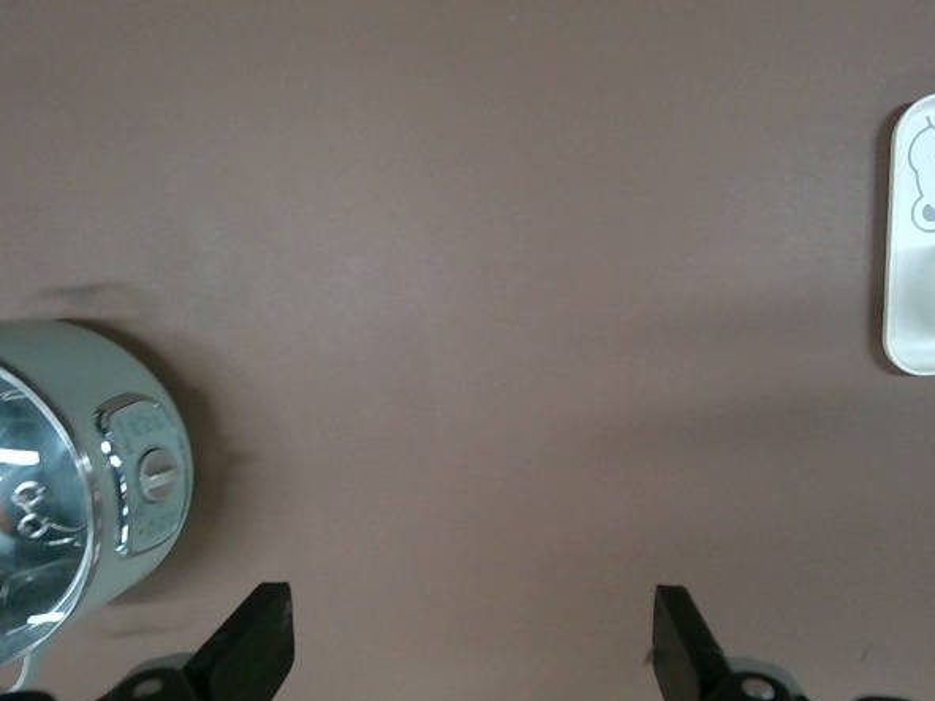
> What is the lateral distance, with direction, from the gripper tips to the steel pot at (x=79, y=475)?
Left by 11.0 inches
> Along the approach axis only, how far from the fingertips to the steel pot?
9.6 inches
